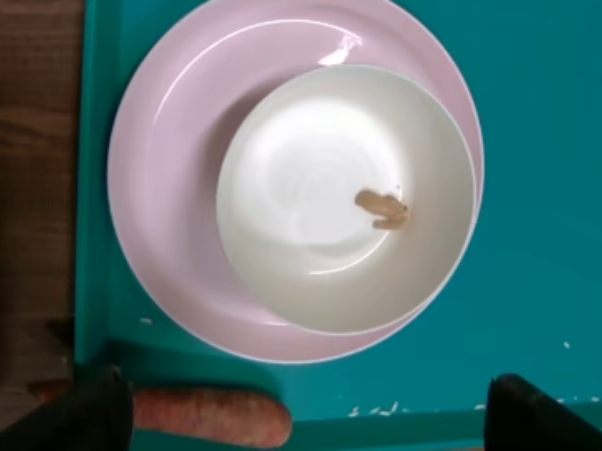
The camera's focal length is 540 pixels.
The nearer to the camera, of the point at (43,321) and the point at (506,156), is the point at (43,321).
From the viewpoint of this photo, the point at (354,283) is 27.9 cm away.
The camera is separated from the point at (0,273) by 25.5 cm.
The point at (55,144) sits 25.1 cm from the camera.
The camera sees the point at (586,415) at a depth of 34.6 cm.
